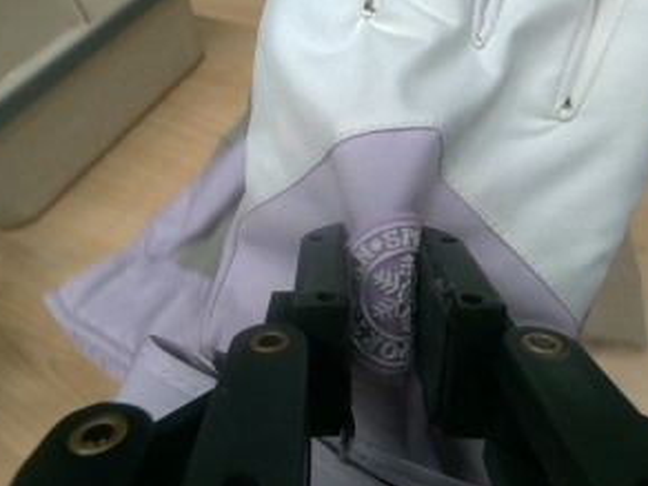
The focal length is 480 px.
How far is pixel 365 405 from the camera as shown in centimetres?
10.1

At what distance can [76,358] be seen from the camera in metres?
0.291

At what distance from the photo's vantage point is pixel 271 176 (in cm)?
12.9

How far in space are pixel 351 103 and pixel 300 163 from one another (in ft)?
0.071

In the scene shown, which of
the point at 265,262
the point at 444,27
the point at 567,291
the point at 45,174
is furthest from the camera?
the point at 45,174

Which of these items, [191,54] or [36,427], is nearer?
[36,427]

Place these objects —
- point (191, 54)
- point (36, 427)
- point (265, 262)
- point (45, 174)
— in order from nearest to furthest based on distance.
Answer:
point (265, 262) < point (36, 427) < point (45, 174) < point (191, 54)

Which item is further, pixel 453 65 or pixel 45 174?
pixel 45 174

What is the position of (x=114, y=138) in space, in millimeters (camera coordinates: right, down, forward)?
(-171, -85, 396)

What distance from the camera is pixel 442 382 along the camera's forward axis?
0.254ft

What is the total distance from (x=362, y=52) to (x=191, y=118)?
339 mm

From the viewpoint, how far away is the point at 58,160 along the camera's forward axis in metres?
0.356

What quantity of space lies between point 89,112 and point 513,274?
0.351 meters

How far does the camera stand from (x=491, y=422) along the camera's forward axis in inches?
2.99

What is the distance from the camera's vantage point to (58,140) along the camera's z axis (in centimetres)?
35.0

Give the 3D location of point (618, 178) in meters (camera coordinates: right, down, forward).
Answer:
(0.069, -0.015, 0.112)

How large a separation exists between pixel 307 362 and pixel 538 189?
0.076 metres

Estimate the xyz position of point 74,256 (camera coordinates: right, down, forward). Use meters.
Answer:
(-0.174, 0.009, 0.337)

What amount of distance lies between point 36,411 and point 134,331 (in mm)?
85

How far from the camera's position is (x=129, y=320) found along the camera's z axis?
0.256 meters

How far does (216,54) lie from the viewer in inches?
18.28

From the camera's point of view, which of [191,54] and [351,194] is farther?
[191,54]

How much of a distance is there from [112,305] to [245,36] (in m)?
0.323
